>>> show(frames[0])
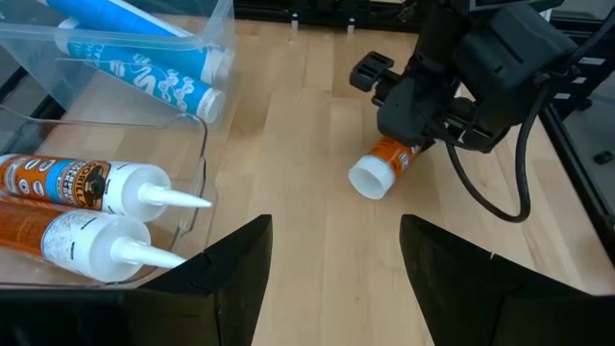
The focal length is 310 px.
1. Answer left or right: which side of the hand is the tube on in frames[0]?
Left.
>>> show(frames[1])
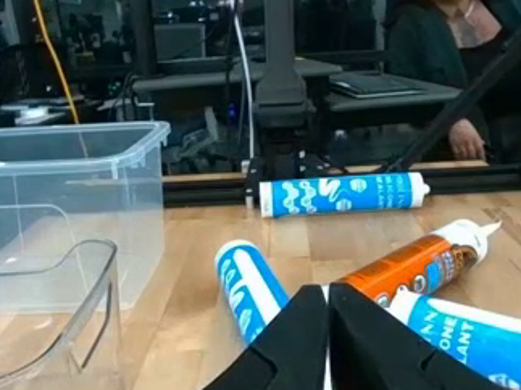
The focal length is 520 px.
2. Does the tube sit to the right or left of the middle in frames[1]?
Right.
